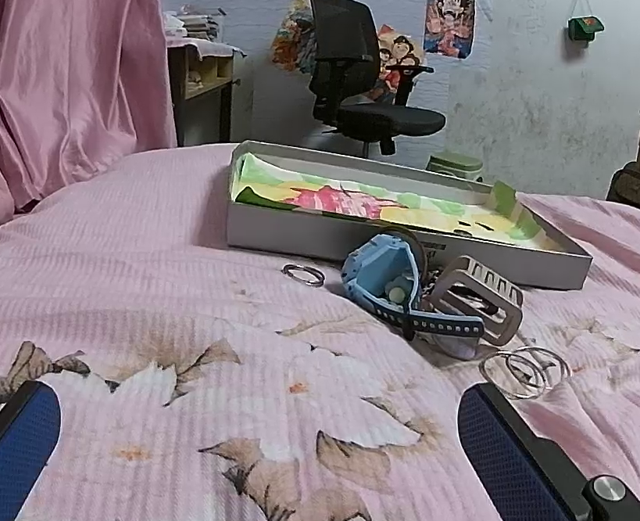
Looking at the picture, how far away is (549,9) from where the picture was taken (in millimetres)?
2035

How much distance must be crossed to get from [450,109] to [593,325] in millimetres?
2094

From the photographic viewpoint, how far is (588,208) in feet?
2.346

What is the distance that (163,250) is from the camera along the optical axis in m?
0.337

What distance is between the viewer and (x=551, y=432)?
20.9 centimetres

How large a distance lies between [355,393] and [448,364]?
0.342ft

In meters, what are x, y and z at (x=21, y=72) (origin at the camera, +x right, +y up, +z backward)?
(-0.587, 0.379, -0.772)

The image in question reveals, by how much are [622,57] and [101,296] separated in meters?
2.866

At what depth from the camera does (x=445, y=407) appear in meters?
0.216

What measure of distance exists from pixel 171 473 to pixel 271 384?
0.061m

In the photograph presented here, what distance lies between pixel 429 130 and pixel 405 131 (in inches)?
5.75

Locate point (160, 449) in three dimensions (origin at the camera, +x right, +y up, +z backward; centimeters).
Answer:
(-5.5, -6.8, -15.5)

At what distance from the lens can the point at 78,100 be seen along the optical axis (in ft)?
2.949

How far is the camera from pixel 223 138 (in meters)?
2.184

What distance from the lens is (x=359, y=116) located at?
1.772 meters

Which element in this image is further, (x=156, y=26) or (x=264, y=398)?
(x=156, y=26)

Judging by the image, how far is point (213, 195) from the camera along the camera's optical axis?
47.3 cm

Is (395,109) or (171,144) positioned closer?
(171,144)

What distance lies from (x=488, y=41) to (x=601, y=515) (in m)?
2.462

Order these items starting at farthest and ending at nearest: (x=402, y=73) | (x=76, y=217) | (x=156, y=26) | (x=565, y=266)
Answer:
(x=402, y=73) → (x=156, y=26) → (x=565, y=266) → (x=76, y=217)

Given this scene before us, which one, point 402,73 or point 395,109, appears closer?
point 395,109

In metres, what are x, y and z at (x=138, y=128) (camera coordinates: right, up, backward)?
(-0.421, 0.311, -1.043)

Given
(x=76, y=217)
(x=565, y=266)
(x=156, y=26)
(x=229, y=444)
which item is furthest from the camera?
(x=156, y=26)
